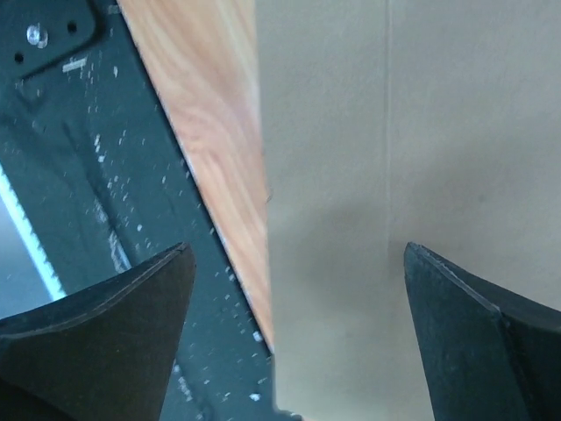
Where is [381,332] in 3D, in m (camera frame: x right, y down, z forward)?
(0.047, 0.057, 0.173)

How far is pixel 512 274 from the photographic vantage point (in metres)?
0.154

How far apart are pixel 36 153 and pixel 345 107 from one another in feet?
0.673

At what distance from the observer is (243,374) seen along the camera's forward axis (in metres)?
0.250

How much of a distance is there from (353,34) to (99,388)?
0.144 m

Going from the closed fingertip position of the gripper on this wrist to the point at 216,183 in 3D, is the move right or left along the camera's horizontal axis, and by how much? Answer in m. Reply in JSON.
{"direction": "left", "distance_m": 0.040}

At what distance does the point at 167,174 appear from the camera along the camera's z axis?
236 millimetres

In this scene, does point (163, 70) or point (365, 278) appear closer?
point (365, 278)

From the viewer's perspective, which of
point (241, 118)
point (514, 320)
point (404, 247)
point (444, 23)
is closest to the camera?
point (514, 320)

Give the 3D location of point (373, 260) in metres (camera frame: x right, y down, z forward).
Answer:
(0.042, 0.023, 0.166)

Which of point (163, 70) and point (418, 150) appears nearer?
point (418, 150)

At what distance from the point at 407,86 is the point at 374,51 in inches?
0.75

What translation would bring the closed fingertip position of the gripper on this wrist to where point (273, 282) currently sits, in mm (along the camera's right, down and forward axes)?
(-5, 18, 35)

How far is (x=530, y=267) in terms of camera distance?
0.152 metres

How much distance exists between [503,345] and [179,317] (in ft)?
0.331

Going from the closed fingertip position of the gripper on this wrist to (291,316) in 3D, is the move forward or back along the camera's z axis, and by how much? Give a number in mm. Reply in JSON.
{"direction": "forward", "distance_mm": 36}

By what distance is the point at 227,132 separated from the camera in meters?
0.225

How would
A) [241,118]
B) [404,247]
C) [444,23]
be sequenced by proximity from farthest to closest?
[241,118] > [404,247] > [444,23]

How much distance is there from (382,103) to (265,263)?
0.409 ft

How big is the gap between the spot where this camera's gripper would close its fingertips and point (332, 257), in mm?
32

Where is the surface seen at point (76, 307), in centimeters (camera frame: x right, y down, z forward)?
(-4.6, 2.2, 8.7)

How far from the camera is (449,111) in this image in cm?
14.6

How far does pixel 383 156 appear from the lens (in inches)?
6.11

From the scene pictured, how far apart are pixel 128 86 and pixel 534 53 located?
21.1 cm

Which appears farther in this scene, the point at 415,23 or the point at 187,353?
the point at 187,353

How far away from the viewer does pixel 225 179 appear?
0.756 ft

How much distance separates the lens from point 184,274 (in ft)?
0.457
